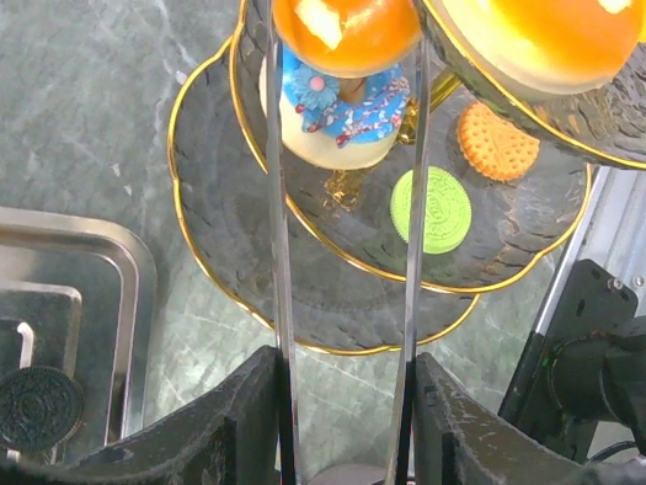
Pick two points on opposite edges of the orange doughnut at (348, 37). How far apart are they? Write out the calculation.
True size ~ 3.9 cm
Edges: (283, 39), (416, 39)
Size in the image = 416 - 283 = 133 px
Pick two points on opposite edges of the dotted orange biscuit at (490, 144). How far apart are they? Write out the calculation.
True size ~ 4.6 cm
Edges: (458, 123), (528, 169)
Size in the image = sqrt((528 - 458)**2 + (169 - 123)**2) = 84 px
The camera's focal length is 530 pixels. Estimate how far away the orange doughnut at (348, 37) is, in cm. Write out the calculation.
Depth = focal length * true size / size in the image = 530 * 3.9 / 133 = 15.5 cm
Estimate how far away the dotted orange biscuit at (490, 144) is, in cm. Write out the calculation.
Depth = focal length * true size / size in the image = 530 * 4.6 / 84 = 29.0 cm
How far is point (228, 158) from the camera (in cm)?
35.5
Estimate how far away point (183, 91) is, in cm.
32.6
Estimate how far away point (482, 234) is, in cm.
28.1
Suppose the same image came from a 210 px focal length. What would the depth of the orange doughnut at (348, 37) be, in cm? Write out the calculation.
Depth = focal length * true size / size in the image = 210 * 3.9 / 133 = 6.2 cm
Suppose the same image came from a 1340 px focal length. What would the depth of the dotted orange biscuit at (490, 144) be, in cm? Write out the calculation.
Depth = focal length * true size / size in the image = 1340 * 4.6 / 84 = 73.4 cm
